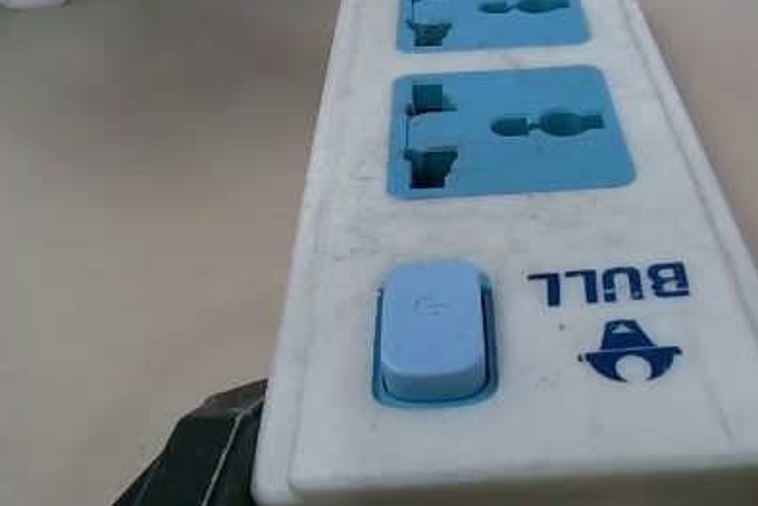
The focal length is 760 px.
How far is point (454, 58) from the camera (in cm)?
12.4
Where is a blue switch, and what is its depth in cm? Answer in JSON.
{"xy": [431, 322], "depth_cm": 7.7}
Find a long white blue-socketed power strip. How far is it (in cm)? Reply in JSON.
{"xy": [543, 412], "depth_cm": 7.2}
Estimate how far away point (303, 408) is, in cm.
7.3
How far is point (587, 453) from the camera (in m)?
0.069
